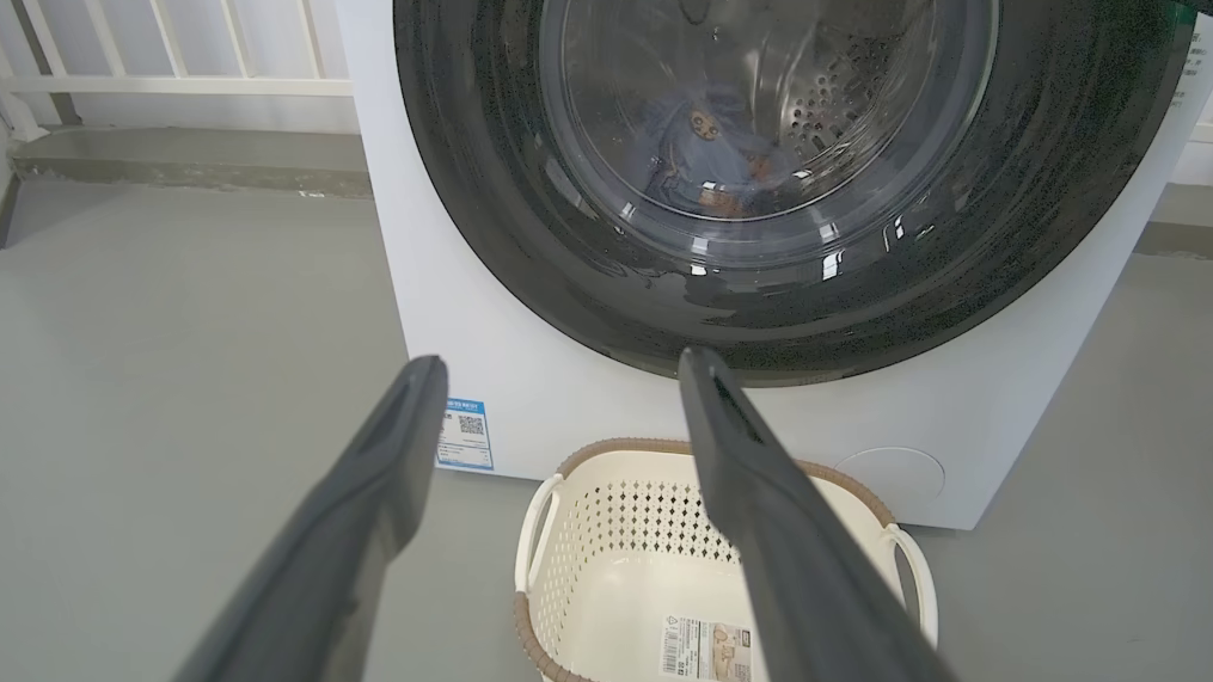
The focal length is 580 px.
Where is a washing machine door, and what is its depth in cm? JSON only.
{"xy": [486, 148], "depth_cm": 40.9}
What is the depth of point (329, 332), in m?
0.88
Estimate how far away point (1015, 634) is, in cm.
48.0
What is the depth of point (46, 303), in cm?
97.6
